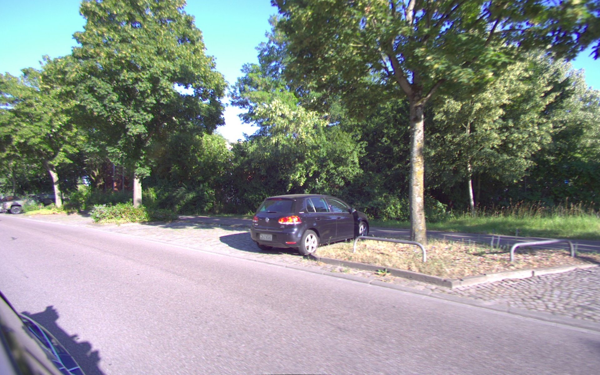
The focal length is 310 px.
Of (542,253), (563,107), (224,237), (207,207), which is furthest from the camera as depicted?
(207,207)

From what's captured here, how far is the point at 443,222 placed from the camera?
1261 cm

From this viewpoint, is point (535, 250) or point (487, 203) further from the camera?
point (487, 203)

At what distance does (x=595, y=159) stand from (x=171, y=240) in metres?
18.7

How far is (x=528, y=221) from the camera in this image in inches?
439

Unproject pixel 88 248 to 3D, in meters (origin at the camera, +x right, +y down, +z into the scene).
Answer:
(-6.17, 1.79, 9.32)

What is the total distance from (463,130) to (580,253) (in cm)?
703

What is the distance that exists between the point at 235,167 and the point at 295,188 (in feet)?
14.0

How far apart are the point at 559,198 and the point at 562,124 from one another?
4372 millimetres

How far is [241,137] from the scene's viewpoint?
30.4 metres

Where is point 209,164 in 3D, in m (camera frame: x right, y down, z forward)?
(-6.58, -1.63, 23.83)

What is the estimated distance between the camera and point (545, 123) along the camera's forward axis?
487 inches

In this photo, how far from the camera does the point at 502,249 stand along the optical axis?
22.1 ft

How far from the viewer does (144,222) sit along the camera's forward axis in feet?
55.2

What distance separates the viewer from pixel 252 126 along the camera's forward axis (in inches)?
1036

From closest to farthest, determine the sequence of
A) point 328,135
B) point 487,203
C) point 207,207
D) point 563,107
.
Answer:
point 563,107
point 487,203
point 328,135
point 207,207

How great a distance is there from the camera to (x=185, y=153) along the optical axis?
23.2m

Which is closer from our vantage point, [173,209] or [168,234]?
[168,234]

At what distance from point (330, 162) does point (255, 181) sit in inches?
232

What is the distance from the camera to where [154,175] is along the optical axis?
27.7 meters

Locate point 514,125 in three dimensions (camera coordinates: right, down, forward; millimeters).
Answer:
(8592, -2319, 12246)

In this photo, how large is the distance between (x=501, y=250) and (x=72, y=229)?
727 inches

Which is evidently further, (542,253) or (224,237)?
(224,237)
